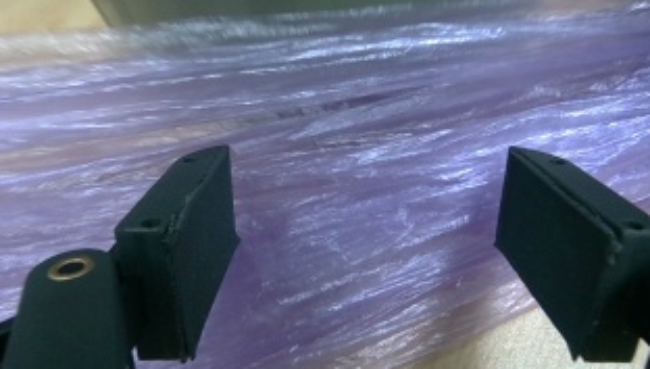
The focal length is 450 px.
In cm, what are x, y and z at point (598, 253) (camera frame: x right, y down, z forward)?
(4.4, 1.1, 7.2)

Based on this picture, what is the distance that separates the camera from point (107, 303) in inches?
2.42

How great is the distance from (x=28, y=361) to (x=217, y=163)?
0.166 ft

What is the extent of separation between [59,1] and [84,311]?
0.175 meters

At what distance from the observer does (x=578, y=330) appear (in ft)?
0.256

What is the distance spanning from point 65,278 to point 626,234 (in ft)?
0.279

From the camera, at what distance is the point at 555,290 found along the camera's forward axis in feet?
0.278

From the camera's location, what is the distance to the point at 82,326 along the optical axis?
0.190 ft

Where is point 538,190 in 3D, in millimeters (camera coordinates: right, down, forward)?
(42, 1, 89)

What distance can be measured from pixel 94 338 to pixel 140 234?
19 mm

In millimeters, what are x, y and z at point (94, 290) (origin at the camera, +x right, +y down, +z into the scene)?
(-32, 15, 64)

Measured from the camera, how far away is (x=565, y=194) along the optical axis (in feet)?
0.268

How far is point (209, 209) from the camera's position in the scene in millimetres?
89

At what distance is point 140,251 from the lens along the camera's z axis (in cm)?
7.2

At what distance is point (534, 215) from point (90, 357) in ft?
0.264

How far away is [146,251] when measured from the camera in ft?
0.238

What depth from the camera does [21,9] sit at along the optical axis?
0.184 m
